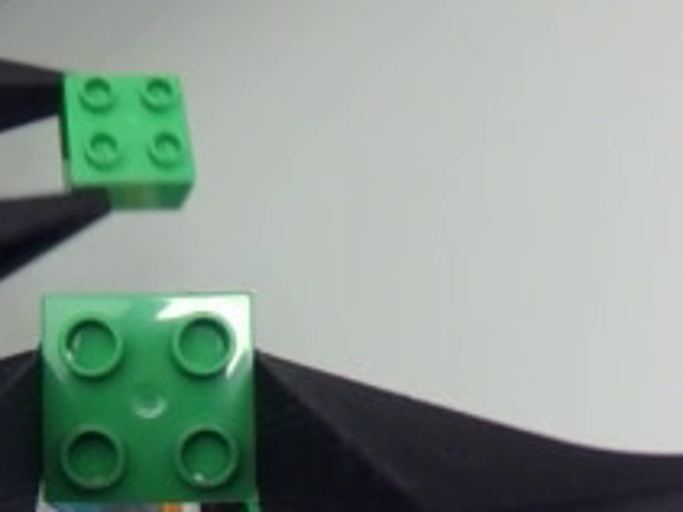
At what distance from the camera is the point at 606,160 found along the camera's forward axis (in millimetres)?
407

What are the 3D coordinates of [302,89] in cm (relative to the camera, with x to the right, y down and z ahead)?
(-2.7, -12.1, 52.9)

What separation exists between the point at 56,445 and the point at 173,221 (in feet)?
1.313

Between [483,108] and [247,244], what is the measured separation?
0.173 meters

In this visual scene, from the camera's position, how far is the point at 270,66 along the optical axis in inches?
22.01

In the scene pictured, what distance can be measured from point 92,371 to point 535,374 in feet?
0.930

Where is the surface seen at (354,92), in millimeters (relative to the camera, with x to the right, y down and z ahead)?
(11, -113, 509)

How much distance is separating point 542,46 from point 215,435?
1.429 ft

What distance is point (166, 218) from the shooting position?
19.37 inches

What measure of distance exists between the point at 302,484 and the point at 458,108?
0.414m

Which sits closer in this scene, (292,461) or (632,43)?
(292,461)

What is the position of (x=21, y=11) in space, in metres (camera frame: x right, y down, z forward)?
(-0.385, -0.299, 0.805)

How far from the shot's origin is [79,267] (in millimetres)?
491

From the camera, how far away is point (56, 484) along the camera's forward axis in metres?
0.097

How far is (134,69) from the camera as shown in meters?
0.625

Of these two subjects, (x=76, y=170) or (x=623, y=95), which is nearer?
(x=76, y=170)

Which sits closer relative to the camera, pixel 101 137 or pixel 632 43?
pixel 101 137

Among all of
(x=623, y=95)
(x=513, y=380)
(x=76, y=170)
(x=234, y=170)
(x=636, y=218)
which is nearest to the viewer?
(x=76, y=170)

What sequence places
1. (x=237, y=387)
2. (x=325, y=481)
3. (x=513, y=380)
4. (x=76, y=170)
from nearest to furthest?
(x=325, y=481), (x=237, y=387), (x=76, y=170), (x=513, y=380)

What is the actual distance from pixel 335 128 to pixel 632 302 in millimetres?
235

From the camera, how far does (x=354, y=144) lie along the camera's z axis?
0.478 metres

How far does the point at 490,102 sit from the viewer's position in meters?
0.462

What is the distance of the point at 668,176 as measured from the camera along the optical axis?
1.265 feet
